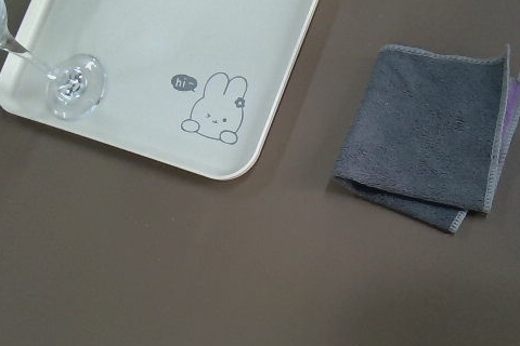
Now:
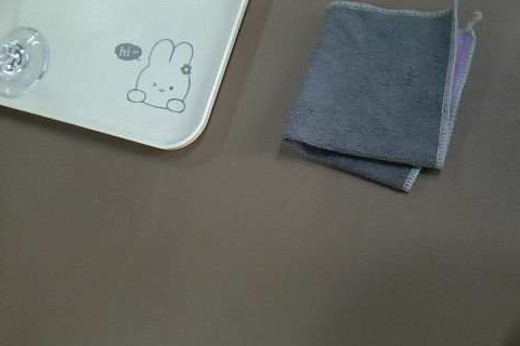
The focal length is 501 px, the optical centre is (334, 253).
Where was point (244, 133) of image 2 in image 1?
[294, 167]
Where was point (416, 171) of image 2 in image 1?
[463, 213]
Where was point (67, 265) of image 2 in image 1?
[116, 286]
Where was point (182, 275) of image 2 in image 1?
[228, 302]
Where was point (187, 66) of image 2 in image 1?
[241, 100]
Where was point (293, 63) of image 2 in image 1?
[344, 102]
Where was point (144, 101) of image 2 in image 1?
[198, 131]
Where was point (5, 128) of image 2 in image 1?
[62, 150]
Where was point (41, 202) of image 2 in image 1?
[93, 224]
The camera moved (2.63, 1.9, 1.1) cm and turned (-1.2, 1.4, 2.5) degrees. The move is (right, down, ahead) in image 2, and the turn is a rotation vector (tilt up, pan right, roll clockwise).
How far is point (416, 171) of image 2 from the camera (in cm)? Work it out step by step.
Same point in image 1: (463, 213)
Lens distortion: small
Without the rotation = (463, 213) rotated by (1.2, -1.4, -2.5) degrees = (448, 197)
Parallax in x = 448 - 416 = 32 px
Pixels from centre = 448 - 334 = 114 px
Depth = (focal length · move right - pixels from centre · move ahead) / parallax = (501 · 2.63 - 114 · 1.1) / 32 = (1317.63 - 125.4) / 32 = 1192.23 / 32 = 37.3 cm
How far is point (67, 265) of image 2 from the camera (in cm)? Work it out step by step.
Same point in image 1: (116, 286)
Lens distortion: small
Without the rotation = (116, 286) rotated by (1.2, -1.4, -2.5) degrees = (103, 286)
Parallax in x = 103 - 67 = 36 px
Pixels from centre = 103 - 334 = -231 px
Depth = (focal length · move right - pixels from centre · move ahead) / parallax = (501 · 2.63 - (-231) · 1.1) / 36 = (1317.63 - (-254.1)) / 36 = 1571.73 / 36 = 43.7 cm
